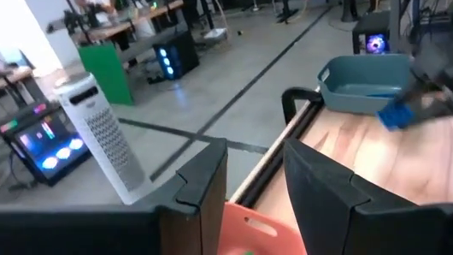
**What forward distance along the gripper's axis separates the fingertips from the orange bin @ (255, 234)? Roughly is fine. Write numbers in words.**
one hundred eighty millimetres

**What vertical correction in the tool frame aligns the tool tip with the orange bin? Roughly is fine. Write numbers in words.**
down: two hundred twenty-five millimetres

